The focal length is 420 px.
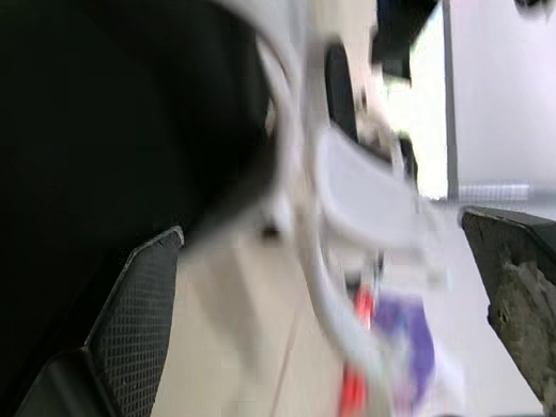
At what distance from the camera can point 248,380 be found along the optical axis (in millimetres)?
259

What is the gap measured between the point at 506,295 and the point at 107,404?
0.247 ft

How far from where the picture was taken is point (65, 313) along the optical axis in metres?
0.066

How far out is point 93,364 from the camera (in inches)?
2.39

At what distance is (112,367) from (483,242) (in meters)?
0.078

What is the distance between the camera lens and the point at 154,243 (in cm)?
8.8

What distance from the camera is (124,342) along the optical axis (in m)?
0.069

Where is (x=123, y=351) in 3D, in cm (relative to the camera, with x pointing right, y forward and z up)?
(-2.6, 6.9, -2.4)

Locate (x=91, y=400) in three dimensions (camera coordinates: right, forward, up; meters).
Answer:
(-0.028, 0.063, -0.029)

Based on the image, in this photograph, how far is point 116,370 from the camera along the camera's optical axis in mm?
66

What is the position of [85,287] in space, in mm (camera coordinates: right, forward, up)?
(-33, 71, -13)

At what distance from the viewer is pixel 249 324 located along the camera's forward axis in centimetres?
26.3

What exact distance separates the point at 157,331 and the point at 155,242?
0.061ft

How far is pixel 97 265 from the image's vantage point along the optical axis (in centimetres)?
7.6

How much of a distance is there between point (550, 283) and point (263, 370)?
238mm

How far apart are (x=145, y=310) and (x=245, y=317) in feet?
0.611

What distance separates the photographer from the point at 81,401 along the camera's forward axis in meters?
0.061
